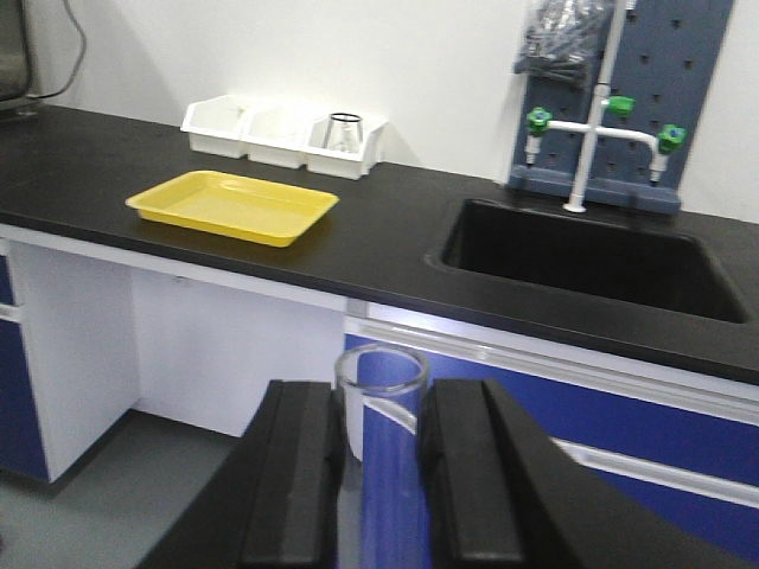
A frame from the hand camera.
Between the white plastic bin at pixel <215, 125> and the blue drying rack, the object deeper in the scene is the white plastic bin.
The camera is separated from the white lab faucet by 45 inches.
